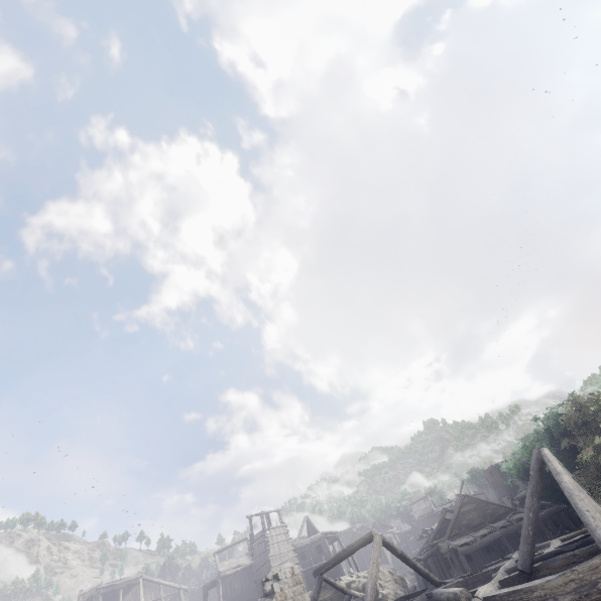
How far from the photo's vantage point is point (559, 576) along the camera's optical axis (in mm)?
9763

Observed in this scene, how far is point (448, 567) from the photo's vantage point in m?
35.0

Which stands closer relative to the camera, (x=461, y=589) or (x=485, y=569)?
(x=461, y=589)

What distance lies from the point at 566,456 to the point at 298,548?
111ft

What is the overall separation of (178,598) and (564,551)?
1979 inches

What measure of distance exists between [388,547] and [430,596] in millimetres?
2915

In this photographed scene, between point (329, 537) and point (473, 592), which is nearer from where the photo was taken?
point (473, 592)

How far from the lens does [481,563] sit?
31.9m

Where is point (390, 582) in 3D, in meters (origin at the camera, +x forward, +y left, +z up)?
(34.72, -9.64, -30.41)

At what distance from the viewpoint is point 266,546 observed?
3512 cm

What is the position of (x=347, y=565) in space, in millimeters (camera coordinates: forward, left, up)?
(71954, -10333, -59334)

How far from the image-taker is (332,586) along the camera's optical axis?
61.1 feet

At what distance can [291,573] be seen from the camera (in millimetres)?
13009

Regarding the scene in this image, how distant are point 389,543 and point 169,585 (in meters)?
43.0

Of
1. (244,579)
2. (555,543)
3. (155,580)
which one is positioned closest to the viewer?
(555,543)

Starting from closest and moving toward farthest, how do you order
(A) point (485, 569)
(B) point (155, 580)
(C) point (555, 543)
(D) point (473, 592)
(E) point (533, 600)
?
(E) point (533, 600) → (D) point (473, 592) → (C) point (555, 543) → (A) point (485, 569) → (B) point (155, 580)

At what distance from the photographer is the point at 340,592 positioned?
61.4ft

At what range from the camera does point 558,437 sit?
99.9 ft

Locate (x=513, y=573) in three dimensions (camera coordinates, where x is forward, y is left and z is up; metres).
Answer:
(12.47, -8.16, -10.49)

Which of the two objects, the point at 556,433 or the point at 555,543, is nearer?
the point at 555,543

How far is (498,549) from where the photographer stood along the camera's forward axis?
32475 mm

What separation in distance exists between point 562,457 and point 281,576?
96.6 ft

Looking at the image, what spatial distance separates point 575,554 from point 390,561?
249 feet
